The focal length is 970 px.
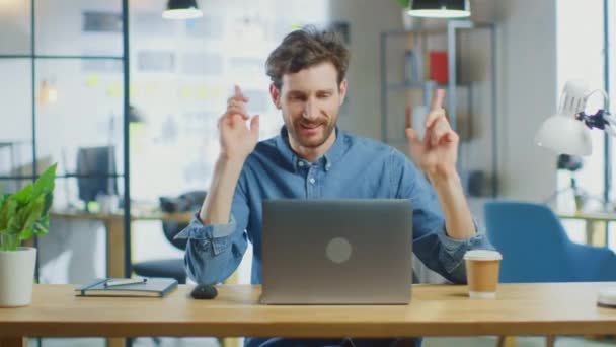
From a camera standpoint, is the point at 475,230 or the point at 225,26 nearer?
the point at 475,230

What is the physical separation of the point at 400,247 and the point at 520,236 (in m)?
2.69

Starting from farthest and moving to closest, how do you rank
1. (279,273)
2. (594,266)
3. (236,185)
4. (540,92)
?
(540,92) > (594,266) > (236,185) > (279,273)

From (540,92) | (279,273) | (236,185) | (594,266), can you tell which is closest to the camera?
(279,273)

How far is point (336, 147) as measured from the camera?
8.84 ft

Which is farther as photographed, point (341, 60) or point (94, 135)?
point (94, 135)

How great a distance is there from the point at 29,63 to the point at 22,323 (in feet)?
8.66

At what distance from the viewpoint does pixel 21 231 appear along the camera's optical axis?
7.11 ft

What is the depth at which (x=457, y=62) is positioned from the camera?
26.7 feet

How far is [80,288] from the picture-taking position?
2.35 meters

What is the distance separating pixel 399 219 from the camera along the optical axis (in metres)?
2.12

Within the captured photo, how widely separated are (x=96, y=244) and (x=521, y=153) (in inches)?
135

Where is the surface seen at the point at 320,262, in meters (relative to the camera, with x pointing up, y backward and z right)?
(-0.19, -2.12, 0.03)

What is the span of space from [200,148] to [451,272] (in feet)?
18.7

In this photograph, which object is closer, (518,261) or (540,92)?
(518,261)

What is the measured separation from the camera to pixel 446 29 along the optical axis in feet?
26.6

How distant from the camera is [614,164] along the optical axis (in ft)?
21.2

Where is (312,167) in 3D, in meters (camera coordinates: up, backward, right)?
(0.02, -2.64, 0.01)

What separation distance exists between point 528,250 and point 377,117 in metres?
4.12

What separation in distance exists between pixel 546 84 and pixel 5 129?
4.09 m

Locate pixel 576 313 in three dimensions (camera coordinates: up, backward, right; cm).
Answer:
(-30, -206, 57)

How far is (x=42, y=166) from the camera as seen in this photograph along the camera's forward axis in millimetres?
4539

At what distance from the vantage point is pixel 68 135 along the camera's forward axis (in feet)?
15.4
